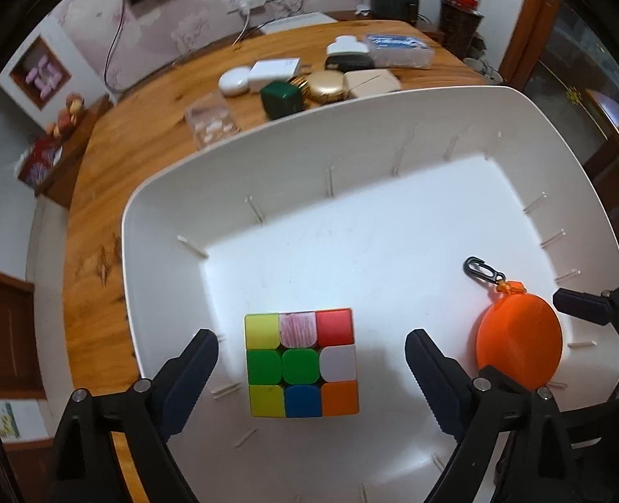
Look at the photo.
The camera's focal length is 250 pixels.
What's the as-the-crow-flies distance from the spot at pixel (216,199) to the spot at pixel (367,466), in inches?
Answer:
Estimated: 8.4 in.
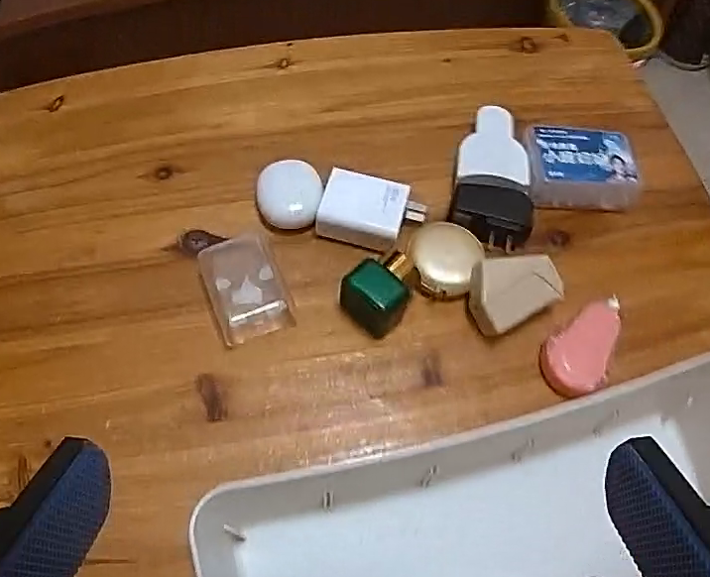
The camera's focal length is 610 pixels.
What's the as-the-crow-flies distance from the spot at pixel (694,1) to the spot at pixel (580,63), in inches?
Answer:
Estimated: 45.6 in.
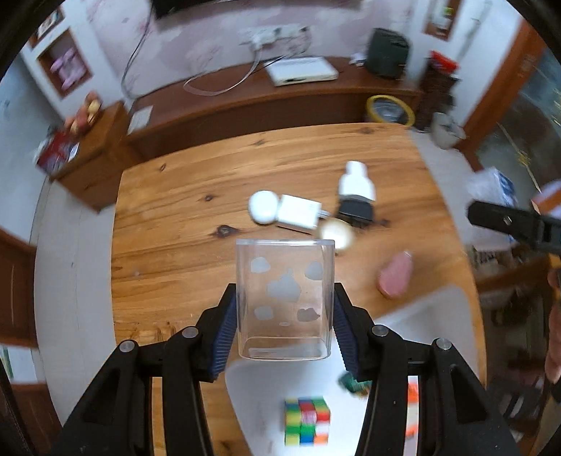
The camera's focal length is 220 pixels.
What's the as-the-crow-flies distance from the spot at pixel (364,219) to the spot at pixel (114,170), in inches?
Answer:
Estimated: 45.2 in.
